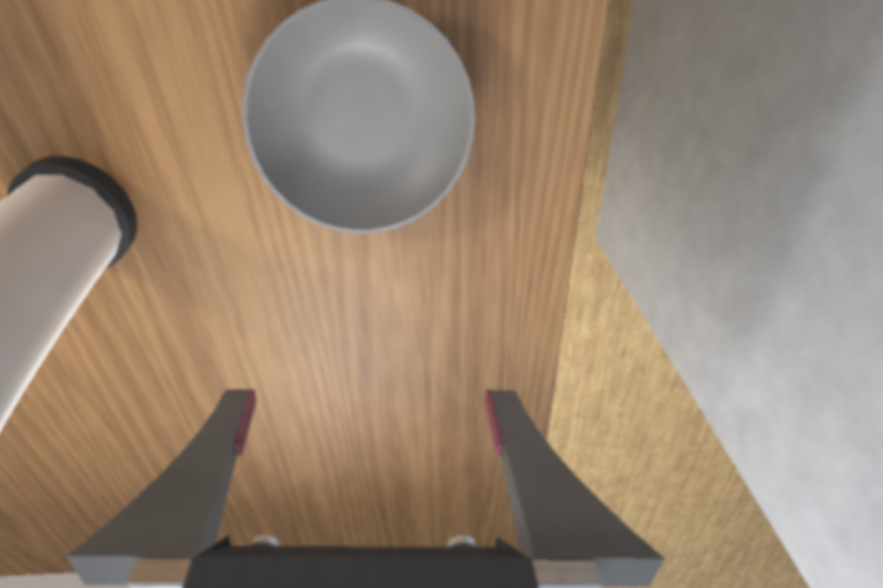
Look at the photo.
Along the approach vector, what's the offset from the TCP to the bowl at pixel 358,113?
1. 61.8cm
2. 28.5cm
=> 2
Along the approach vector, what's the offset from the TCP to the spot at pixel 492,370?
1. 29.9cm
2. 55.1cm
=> 1
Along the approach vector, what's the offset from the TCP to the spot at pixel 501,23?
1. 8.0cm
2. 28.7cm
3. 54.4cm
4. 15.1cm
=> 2
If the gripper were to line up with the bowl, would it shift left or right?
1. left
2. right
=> 1
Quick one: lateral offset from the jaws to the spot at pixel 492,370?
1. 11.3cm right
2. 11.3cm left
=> 1
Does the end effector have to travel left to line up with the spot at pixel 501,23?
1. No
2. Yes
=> 1
